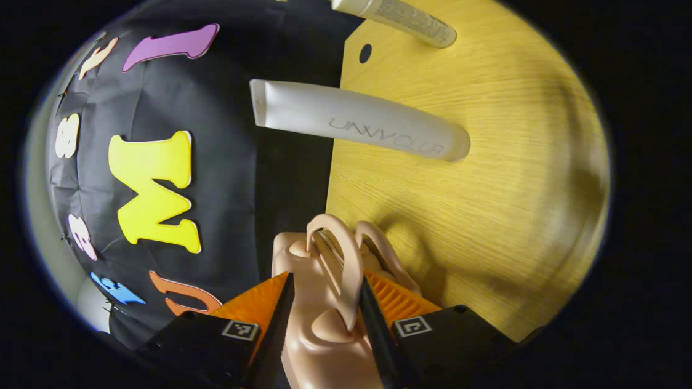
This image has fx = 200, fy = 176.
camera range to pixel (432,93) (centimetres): 18
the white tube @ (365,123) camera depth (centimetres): 10
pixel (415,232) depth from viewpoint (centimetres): 21
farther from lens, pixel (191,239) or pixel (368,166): pixel (191,239)
